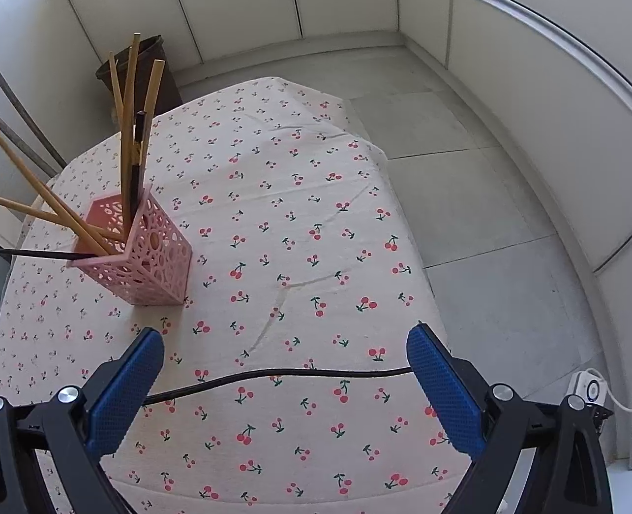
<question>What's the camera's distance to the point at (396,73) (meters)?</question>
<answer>About 0.941 meters.</answer>
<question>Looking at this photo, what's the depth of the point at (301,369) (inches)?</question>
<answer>Roughly 9.5 inches from the viewpoint.</answer>
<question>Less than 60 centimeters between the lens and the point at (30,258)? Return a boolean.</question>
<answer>true</answer>
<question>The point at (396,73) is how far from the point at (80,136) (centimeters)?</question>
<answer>Estimated: 114.4 centimeters.</answer>
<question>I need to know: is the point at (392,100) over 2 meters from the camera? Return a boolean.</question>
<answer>false</answer>
